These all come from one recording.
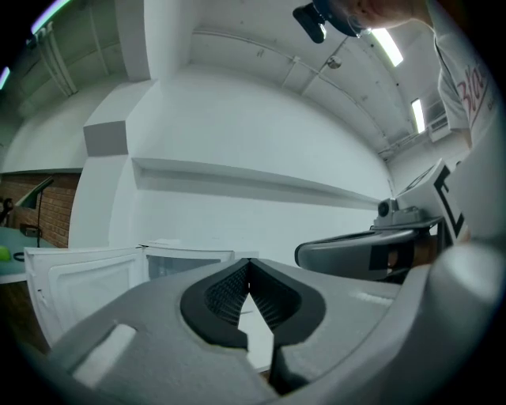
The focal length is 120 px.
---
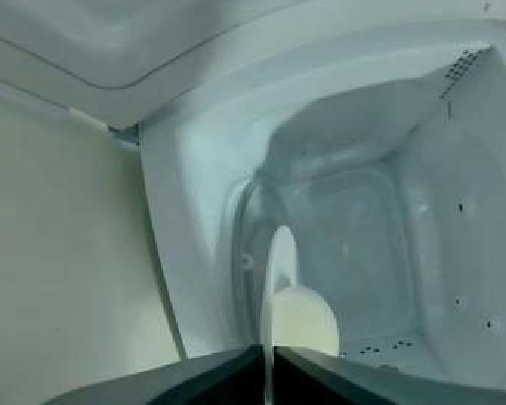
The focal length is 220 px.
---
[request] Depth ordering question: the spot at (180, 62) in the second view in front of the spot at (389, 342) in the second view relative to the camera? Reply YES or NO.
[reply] YES
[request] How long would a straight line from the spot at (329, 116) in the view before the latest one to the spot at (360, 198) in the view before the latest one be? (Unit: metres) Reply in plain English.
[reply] The straight-line distance between the spot at (329, 116) in the view before the latest one and the spot at (360, 198) in the view before the latest one is 1.464 m.
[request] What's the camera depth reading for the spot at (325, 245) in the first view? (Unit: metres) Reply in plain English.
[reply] The estimated depth of the spot at (325, 245) in the first view from the camera is 0.080 m.
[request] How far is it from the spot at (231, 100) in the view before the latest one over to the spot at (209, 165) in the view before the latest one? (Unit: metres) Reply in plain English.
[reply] The 3D distance between the spot at (231, 100) in the view before the latest one and the spot at (209, 165) in the view before the latest one comes to 0.745 m.
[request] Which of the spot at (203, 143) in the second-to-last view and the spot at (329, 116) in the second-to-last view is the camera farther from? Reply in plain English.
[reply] Ranking the spot at (203, 143) in the second-to-last view and the spot at (329, 116) in the second-to-last view by depth, the farther comes out as the spot at (329, 116) in the second-to-last view.
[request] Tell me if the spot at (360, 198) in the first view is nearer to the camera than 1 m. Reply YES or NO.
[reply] NO
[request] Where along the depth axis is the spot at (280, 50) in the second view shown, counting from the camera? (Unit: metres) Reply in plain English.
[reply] The depth of the spot at (280, 50) in the second view shown is 0.094 m.
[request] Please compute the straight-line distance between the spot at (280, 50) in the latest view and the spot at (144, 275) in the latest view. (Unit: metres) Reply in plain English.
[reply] The spot at (280, 50) in the latest view and the spot at (144, 275) in the latest view sit about 0.142 m from each other.
